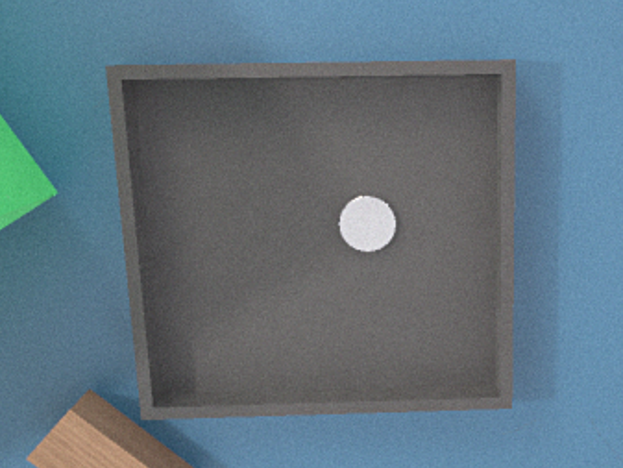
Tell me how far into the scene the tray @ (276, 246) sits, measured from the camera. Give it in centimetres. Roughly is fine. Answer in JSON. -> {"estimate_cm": 28}
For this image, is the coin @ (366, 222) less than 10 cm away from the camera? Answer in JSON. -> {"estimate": false}
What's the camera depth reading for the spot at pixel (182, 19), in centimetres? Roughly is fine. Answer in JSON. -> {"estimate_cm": 27}
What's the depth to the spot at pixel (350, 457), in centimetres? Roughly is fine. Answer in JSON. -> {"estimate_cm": 30}
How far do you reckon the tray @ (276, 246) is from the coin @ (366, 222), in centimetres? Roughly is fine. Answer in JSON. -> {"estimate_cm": 4}
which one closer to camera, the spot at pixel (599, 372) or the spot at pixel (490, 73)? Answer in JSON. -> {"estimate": "spot at pixel (490, 73)"}
